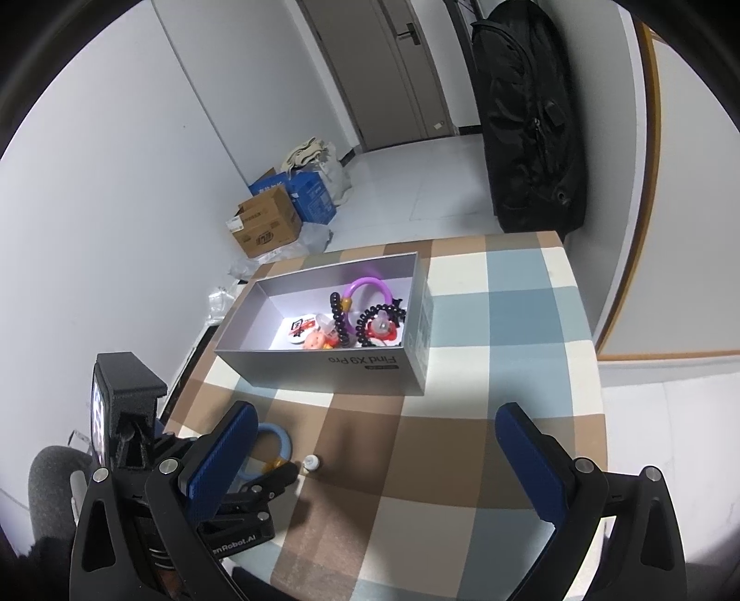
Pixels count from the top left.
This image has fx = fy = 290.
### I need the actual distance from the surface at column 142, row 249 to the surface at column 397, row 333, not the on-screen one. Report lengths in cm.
104.0

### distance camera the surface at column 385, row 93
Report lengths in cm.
179.4

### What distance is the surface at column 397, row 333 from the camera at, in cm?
25.8

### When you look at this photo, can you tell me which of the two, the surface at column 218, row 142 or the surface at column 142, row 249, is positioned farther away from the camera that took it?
surface at column 218, row 142

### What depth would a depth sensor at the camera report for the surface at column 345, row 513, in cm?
16.4

